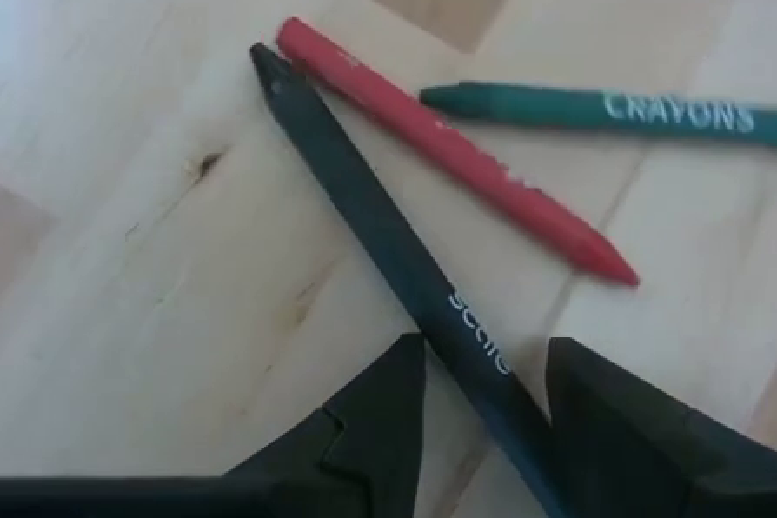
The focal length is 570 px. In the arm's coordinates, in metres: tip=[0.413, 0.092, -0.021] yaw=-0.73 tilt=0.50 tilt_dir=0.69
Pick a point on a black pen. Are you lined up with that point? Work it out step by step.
Black pen: pixel (463, 346)
Going straight down, the gripper lands at: (486, 360)
Offset right in the picture ≈ -0.006 m
Offset up in the picture ≈ 0.002 m
Picture right, in the arm's axes = (cos(yaw), sin(yaw)) = (cos(-0.73), sin(-0.73)) = (0.745, -0.667)
Picture up, in the arm's axes = (-sin(yaw), cos(yaw)) = (0.667, 0.745)
Move = offset right · picture right + offset up · picture up = -0.006 · (0.745, -0.667) + 0.002 · (0.667, 0.745) = (-0.003, 0.005) m
Target = tip + move = (0.413, 0.092) + (-0.003, 0.005) = (0.410, 0.097) m
Length of the move = √((-0.003)² + 0.005²) = 0.006 m
Lined up (within 0.02 m)? 0.006 < 0.02, so yes
